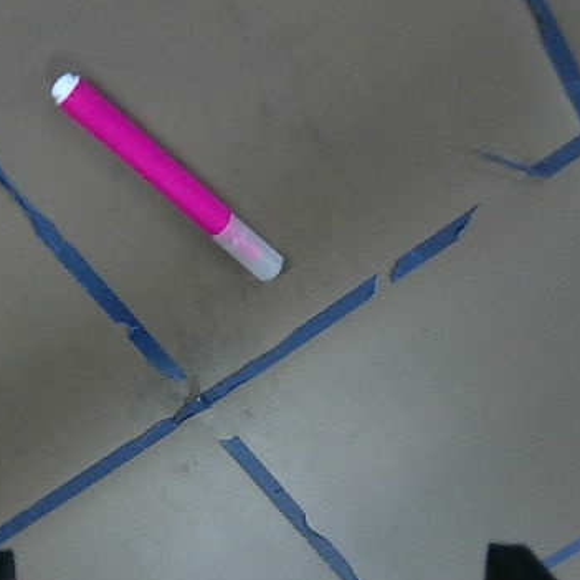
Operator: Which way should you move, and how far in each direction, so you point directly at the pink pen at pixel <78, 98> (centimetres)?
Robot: Left by 6.0 cm; up by 12.3 cm.
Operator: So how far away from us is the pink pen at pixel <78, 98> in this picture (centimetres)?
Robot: Roughly 32.4 cm.
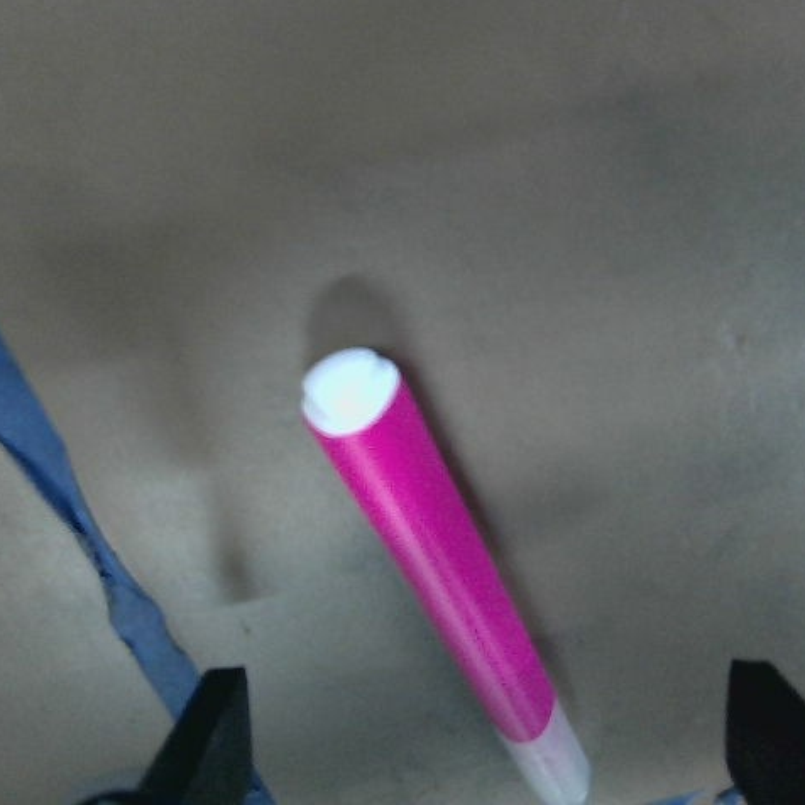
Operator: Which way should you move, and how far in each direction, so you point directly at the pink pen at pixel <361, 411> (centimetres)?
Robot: Left by 2.1 cm; up by 6.2 cm.
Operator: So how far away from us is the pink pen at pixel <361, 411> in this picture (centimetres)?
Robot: Roughly 11.1 cm.
